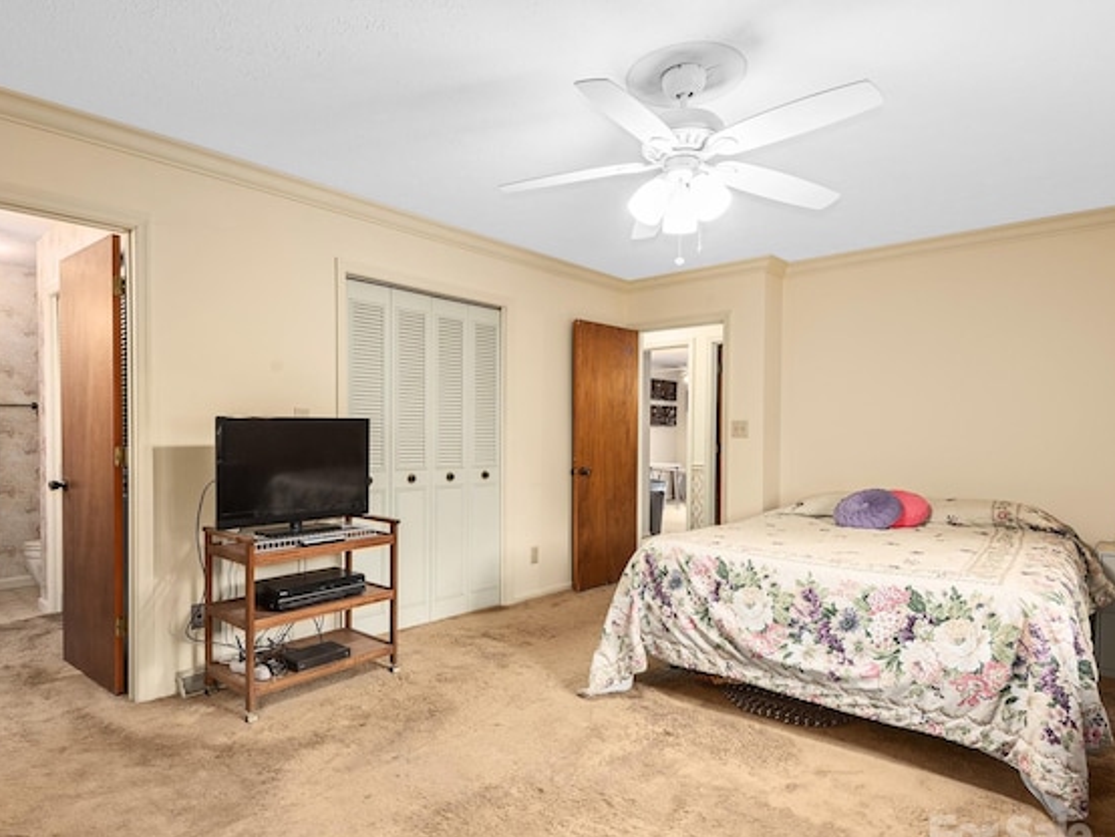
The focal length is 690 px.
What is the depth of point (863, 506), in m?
3.668
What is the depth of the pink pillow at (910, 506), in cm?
365.0
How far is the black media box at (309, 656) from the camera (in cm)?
306.2
